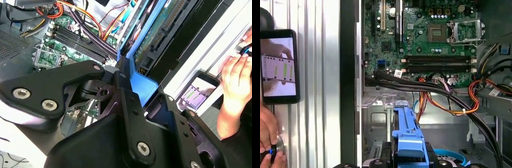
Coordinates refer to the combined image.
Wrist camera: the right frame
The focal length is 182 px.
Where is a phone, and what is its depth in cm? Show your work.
Location: (278, 66)
Edge pixels: (277, 29), (281, 103)
Size in the image = √((281 - 277)² + (103 - 29)²) = 74 px
Physical size ≈ 16.6 cm
Depth = focal length × physical size / size in the image = 182 × 16.6 / 74 = 40.8 cm
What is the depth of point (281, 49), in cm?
39.9
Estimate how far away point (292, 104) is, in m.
0.414
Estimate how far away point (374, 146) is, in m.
0.400
